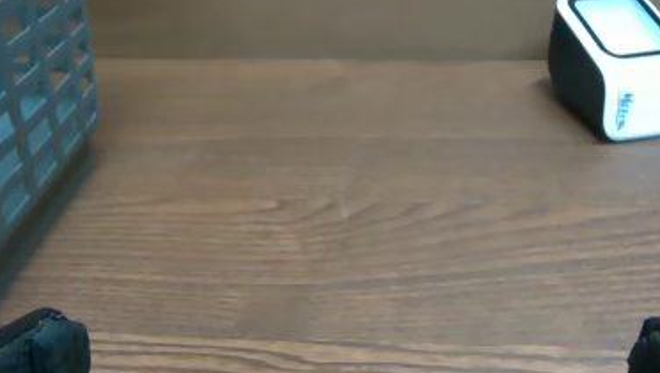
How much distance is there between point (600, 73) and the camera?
42.9 centimetres

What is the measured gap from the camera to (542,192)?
1.322 feet

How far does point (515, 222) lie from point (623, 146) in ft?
0.470

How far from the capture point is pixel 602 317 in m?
0.310

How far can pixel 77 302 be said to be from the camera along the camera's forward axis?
338 millimetres

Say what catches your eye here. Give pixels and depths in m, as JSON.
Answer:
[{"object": "scanner", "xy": [627, 64], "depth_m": 0.428}]

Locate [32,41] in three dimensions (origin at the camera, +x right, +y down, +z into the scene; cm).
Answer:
(-16.9, -8.3, 32.9)

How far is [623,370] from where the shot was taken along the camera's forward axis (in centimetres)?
28.3

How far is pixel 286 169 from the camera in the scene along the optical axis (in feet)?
1.454

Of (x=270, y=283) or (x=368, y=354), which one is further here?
(x=270, y=283)

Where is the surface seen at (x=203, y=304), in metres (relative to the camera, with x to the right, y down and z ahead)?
(-0.071, 0.066, 0.333)

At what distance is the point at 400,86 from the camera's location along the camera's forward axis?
0.554m

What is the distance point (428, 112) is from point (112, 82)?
321mm

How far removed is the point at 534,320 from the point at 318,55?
0.396 metres

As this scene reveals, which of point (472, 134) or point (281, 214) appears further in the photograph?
point (472, 134)

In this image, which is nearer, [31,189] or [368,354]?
[368,354]

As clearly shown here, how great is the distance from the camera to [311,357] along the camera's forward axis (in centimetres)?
30.0

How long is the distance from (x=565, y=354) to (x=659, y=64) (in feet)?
0.859
